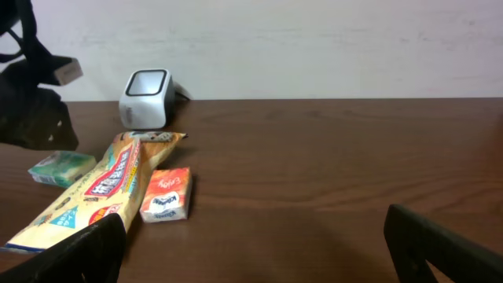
Before grasping the white barcode scanner, does the gripper need to go left?

yes

Before grasping the yellow snack bag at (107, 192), does the gripper need to go left?

yes

Before grasping the small orange box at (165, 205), does the gripper need to go left?

yes

